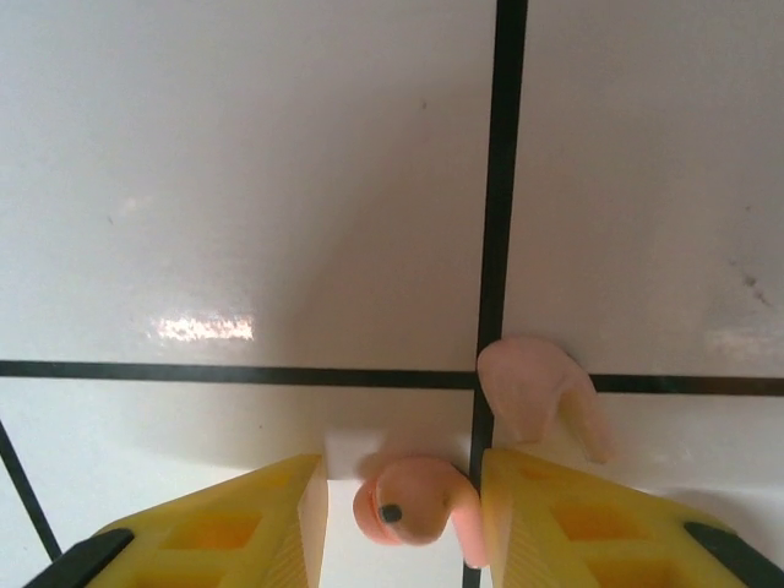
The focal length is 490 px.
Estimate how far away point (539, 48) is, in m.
0.062
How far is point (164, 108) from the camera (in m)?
0.069
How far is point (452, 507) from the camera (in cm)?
9.1
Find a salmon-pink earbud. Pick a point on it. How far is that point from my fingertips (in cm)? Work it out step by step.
Where the fingertips would meet: pixel (402, 477), depth ≈ 9.3 cm
Salmon-pink earbud: pixel (407, 505), depth ≈ 8.6 cm
Ahead = object depth - fingertip depth = 8.6 - 9.3 = -0.7 cm
Right of the fingertips ≈ 0.1 cm
Down from the fingertips ≈ 0.2 cm
Total distance = √(ahead² + right² + down²) = √((-0.7)² + 0.1² + 0.2²) = 0.7 cm
